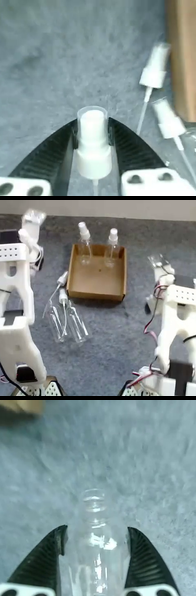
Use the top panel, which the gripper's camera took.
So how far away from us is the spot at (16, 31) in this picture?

Along the camera's viewing axis, the spot at (16, 31) is 0.210 metres out.

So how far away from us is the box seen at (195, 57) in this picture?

Along the camera's viewing axis, the box seen at (195, 57) is 0.200 metres out.

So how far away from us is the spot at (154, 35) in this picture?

Along the camera's viewing axis, the spot at (154, 35) is 0.199 metres out.

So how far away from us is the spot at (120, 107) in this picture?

Along the camera's viewing axis, the spot at (120, 107) is 0.221 metres out.

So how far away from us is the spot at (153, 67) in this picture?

Along the camera's viewing axis, the spot at (153, 67) is 0.194 metres out.

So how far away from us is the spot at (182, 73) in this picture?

Along the camera's viewing axis, the spot at (182, 73) is 0.169 metres out.

